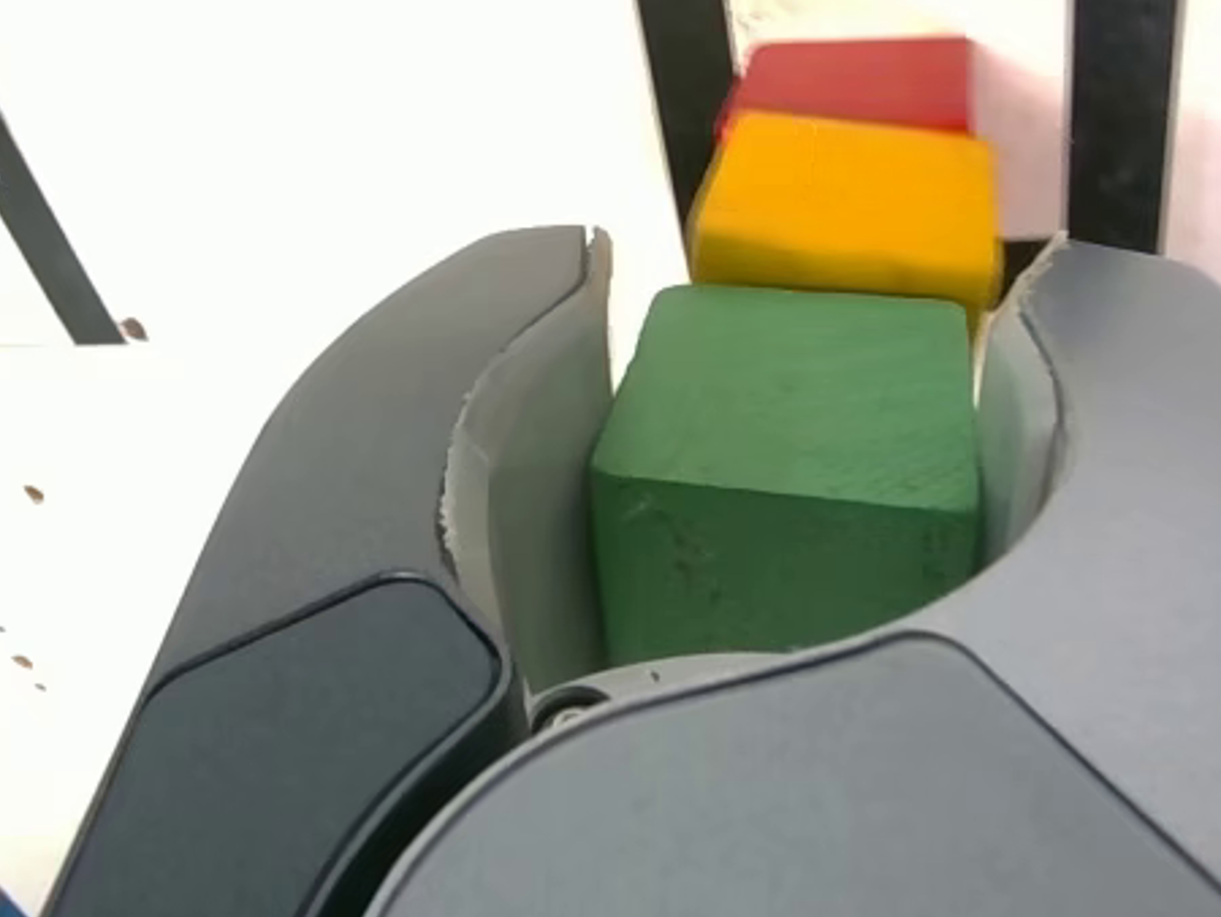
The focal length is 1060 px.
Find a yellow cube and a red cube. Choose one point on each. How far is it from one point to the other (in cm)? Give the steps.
Yellow cube: pixel (850, 210), depth ≈ 14.0 cm
Red cube: pixel (850, 80), depth ≈ 18.3 cm
Offset across the image ≈ 2.9 cm
Depth offset = 18.3 − 14.0 = 4.3 cm
Straight-line distance = √(offset across the image² + depth offset²) = √(2.9² + 4.3²) = 5.2 cm
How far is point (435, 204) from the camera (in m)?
0.248
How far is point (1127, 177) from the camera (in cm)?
20.2
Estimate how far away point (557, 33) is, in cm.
21.6
